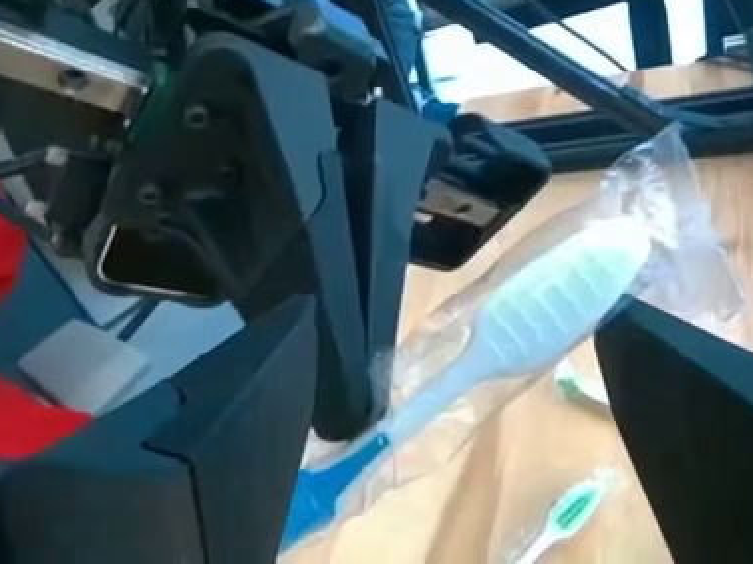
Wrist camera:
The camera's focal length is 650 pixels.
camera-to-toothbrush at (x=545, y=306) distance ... 10 cm.
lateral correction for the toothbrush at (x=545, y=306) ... Right.
